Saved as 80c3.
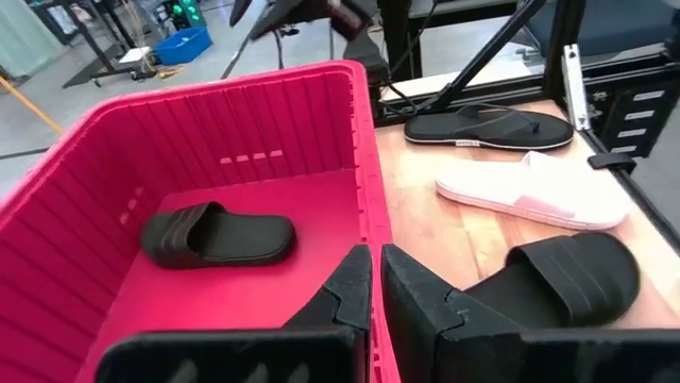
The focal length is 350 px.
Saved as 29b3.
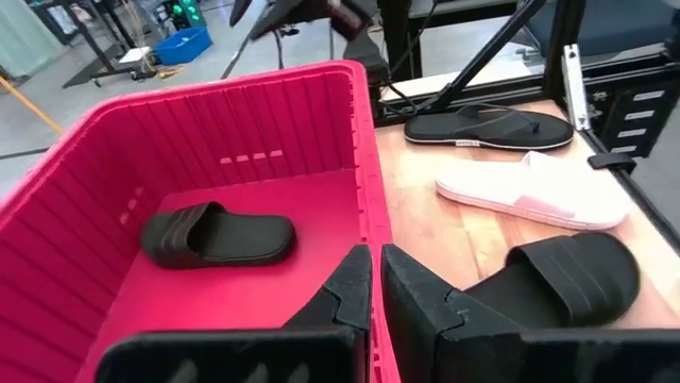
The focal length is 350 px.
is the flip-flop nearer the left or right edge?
left
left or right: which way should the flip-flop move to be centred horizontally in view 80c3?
right
